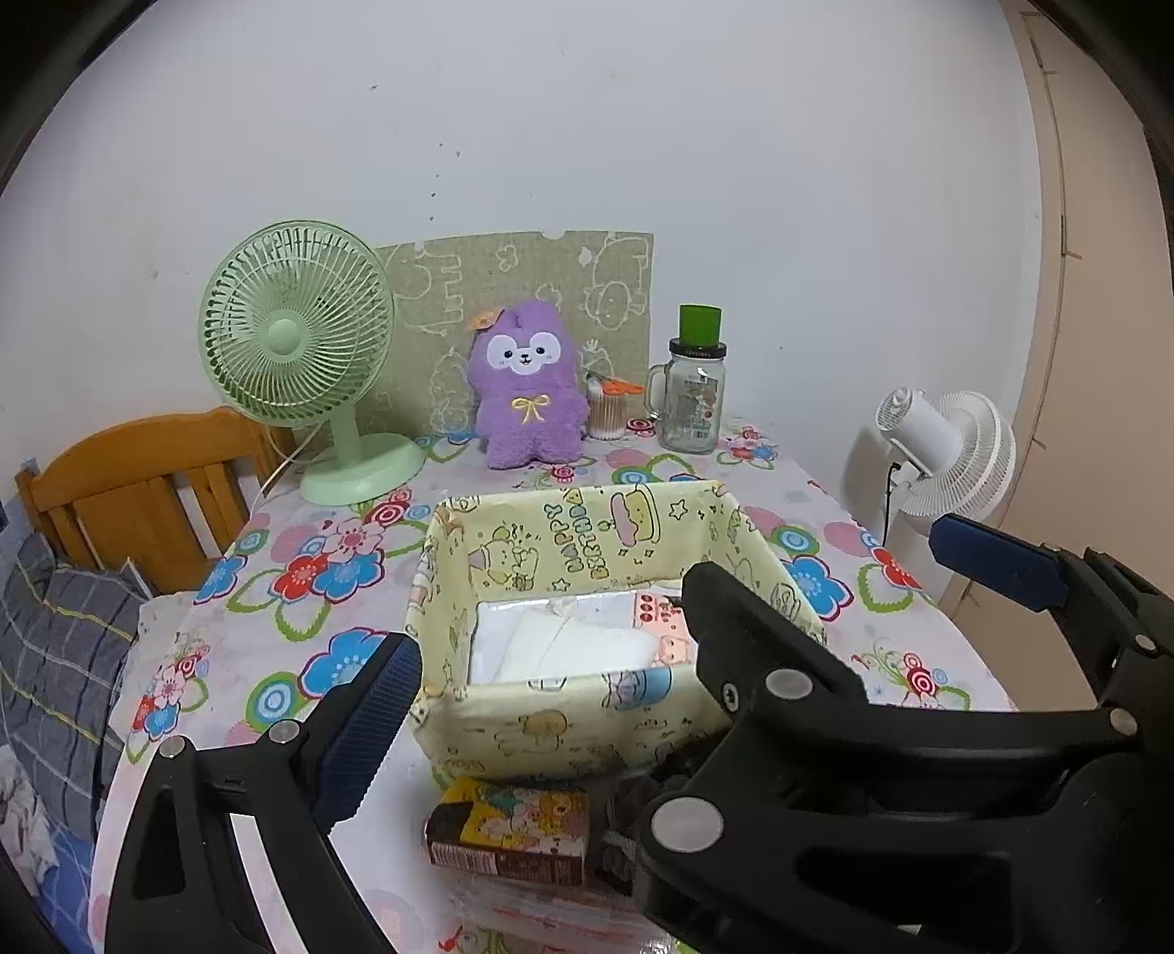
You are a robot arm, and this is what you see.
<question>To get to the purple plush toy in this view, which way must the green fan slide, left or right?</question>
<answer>right</answer>
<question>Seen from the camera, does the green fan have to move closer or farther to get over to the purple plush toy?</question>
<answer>farther</answer>
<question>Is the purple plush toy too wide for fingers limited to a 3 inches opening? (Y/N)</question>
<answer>Y</answer>
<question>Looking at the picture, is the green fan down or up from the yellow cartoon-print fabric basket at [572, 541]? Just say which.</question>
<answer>up</answer>
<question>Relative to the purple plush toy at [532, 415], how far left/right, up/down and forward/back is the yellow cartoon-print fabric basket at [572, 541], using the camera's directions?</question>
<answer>2.2 inches to the right; 5.2 inches down; 8.2 inches back</answer>
